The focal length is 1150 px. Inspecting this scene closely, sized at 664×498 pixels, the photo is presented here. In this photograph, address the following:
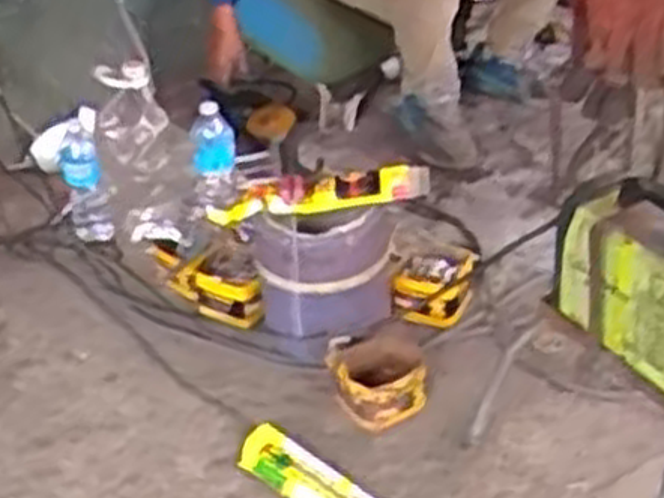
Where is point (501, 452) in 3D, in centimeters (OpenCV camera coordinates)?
(26.7, 32.2, 180.2)

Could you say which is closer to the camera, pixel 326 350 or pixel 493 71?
pixel 326 350

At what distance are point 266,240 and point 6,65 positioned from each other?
0.767 metres

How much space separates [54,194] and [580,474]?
115.5 centimetres

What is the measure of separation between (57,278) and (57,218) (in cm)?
15.3

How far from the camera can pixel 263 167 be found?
95.08 inches

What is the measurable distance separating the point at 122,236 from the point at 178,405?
426 millimetres

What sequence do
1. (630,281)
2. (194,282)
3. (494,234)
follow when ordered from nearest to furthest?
1. (630,281)
2. (194,282)
3. (494,234)

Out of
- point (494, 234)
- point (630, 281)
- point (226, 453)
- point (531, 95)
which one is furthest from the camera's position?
point (531, 95)

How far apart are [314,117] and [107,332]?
77.9 centimetres

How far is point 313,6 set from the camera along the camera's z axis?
2386mm

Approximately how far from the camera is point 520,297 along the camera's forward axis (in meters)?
2.060

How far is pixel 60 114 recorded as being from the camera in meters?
2.292

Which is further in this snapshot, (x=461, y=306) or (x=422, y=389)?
(x=461, y=306)

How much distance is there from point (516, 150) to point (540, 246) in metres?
0.564

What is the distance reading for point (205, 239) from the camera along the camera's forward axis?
204.9 centimetres

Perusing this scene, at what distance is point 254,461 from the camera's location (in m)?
1.751

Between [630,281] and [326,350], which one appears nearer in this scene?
[630,281]

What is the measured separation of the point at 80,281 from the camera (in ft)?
7.106

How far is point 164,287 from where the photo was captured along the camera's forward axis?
2.097 metres

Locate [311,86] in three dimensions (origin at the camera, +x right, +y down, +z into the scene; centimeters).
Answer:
(-4.3, -34.8, 247.6)

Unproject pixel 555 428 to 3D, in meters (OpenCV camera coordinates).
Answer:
(0.361, 0.291, 1.846)

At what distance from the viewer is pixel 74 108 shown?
229.9 centimetres
